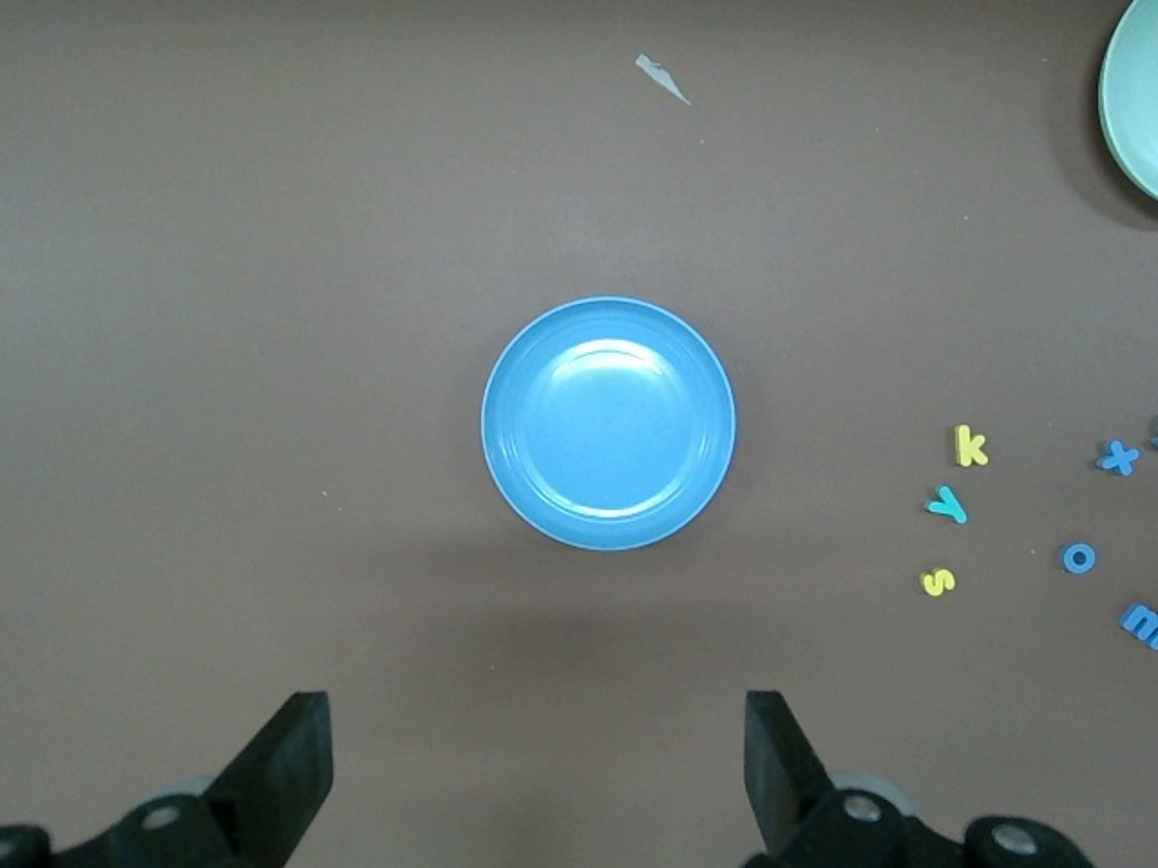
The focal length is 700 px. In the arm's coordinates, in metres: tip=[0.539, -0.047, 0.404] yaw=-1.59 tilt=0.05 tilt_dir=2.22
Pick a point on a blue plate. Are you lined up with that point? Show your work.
Blue plate: at (610, 422)
Going straight down, the gripper lands at: (591, 459)
Gap right in the picture ≈ 0.016 m
Gap up in the picture ≈ 0.030 m
Picture right, in the arm's axes = (cos(yaw), sin(yaw)) = (cos(-1.59), sin(-1.59)) = (-0.019, -1.000)
Picture up, in the arm's axes = (-sin(yaw), cos(yaw)) = (1.000, -0.019)
Move = gap right × picture right + gap up × picture up = 0.016 × (-0.019, -1.000) + 0.030 × (1.000, -0.019) = (0.030, -0.017) m
New position = tip + move = (0.539, -0.047) + (0.030, -0.017) = (0.569, -0.064) m
Distance to move = √(0.030² + (-0.017)²) = 0.034 m
Lined up (within 0.02 m)? 0.034 ≥ 0.02, so no
